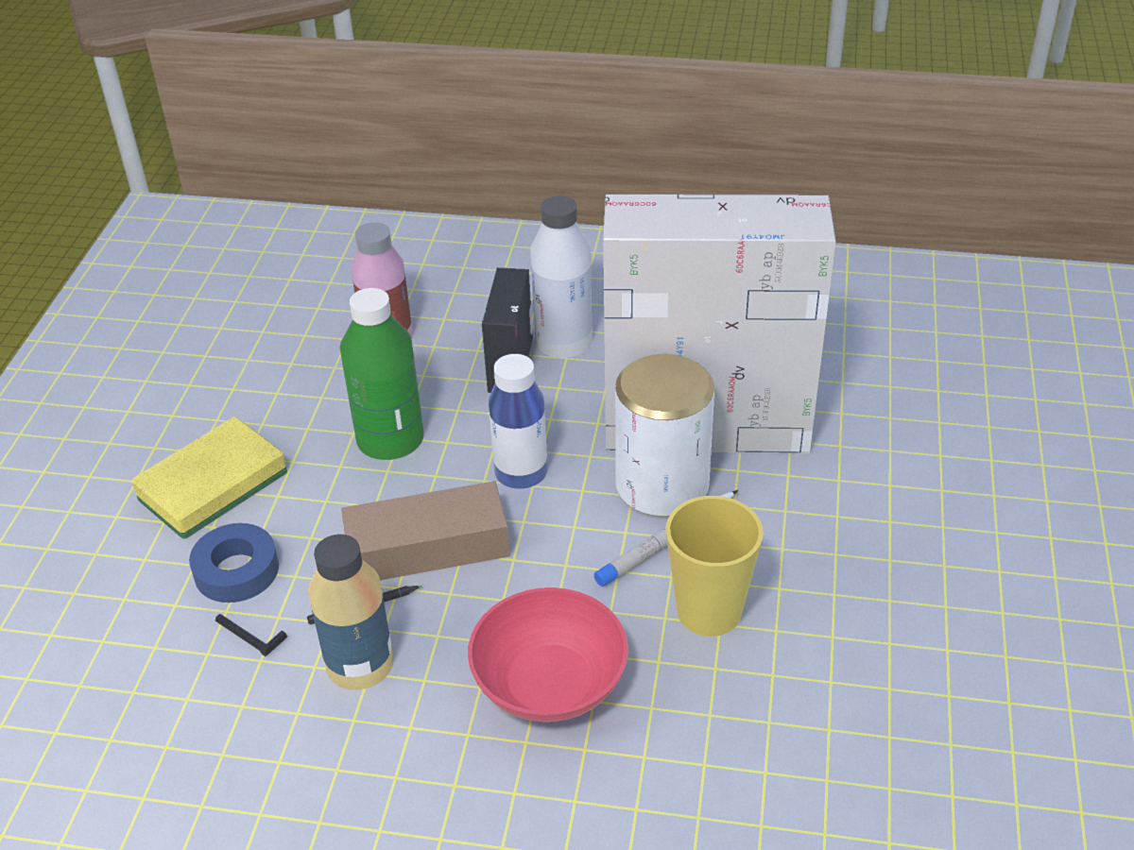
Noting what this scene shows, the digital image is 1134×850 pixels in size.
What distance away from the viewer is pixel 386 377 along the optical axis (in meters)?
1.10

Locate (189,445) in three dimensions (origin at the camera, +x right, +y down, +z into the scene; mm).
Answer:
(-305, 16, 1144)

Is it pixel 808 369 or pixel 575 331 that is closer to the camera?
pixel 808 369

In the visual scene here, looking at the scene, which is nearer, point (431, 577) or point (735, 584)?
point (735, 584)

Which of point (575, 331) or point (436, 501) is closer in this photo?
point (436, 501)

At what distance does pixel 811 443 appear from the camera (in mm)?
1160

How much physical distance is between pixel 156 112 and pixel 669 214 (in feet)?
7.05

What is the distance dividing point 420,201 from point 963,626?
0.82 m

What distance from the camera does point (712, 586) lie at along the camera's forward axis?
96.8cm

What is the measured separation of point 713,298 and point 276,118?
686 millimetres

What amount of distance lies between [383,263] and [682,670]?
1.458ft

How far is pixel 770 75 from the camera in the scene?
140.0cm

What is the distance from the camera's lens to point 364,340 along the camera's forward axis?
1.09 meters

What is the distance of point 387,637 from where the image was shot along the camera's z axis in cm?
98.3

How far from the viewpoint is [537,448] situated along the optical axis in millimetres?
1108

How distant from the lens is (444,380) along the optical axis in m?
1.23

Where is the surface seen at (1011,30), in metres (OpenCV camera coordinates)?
(0.966, -0.858, 3.075)
